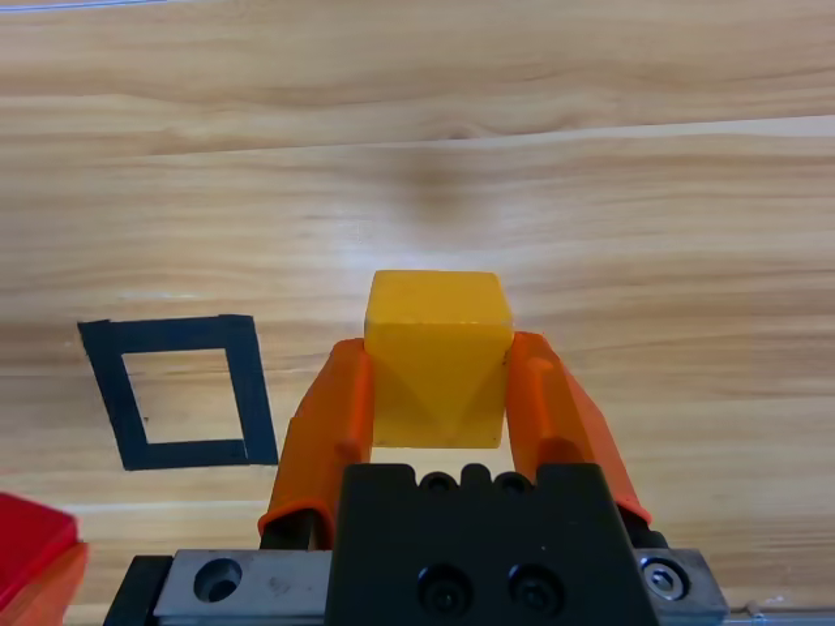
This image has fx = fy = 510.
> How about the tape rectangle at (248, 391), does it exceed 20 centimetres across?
no
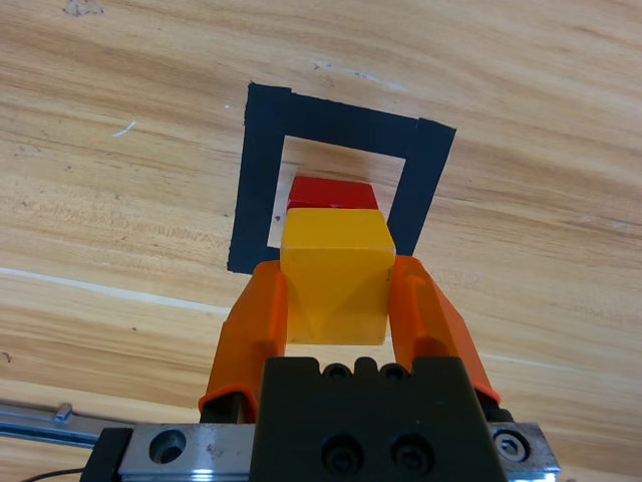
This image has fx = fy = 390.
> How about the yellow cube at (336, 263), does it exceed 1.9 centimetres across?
yes
